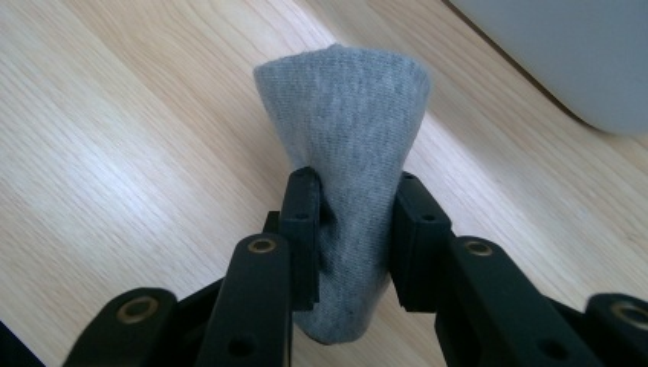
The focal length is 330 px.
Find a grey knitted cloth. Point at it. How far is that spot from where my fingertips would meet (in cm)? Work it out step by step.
Where the fingertips would meet: at (349, 208), depth: about 11.2 cm
Grey knitted cloth: at (344, 95), depth: about 7.5 cm
Forward = object depth - fingertip depth = 7.5 - 11.2 = -3.7 cm
Right of the fingertips: about -0.4 cm
Down from the fingertips: about -2.8 cm
Distance = sqrt(forward^2 + right^2 + down^2) = sqrt((-3.7)^2 + (-0.4)^2 + (-2.8)^2) = 4.7 cm
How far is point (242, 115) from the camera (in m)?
0.131
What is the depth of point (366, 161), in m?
0.079
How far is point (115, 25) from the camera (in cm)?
13.1
